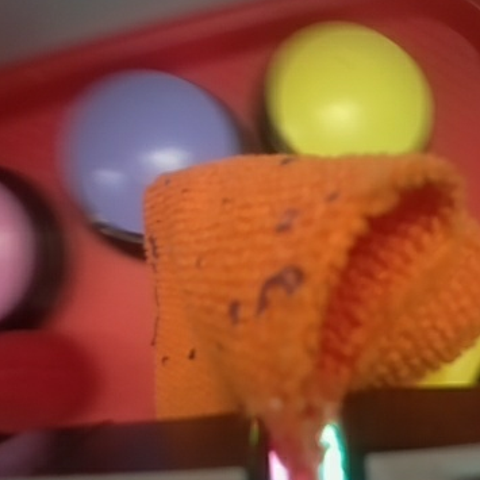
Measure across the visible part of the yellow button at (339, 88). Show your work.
Real span ~ 7.5 cm
Opposite edges: (265, 88), (430, 88)
Span in the image = 430 - 265 = 165 px
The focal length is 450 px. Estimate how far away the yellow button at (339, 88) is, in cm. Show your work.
Distance = focal length * real span / span in the image = 450 * 7.5 / 165 = 20.5 cm
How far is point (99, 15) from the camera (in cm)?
18.4
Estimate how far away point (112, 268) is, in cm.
20.9
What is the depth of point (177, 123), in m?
0.182
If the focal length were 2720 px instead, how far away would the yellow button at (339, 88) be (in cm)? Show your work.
Distance = focal length * real span / span in the image = 2720 * 7.5 / 165 = 123.6 cm
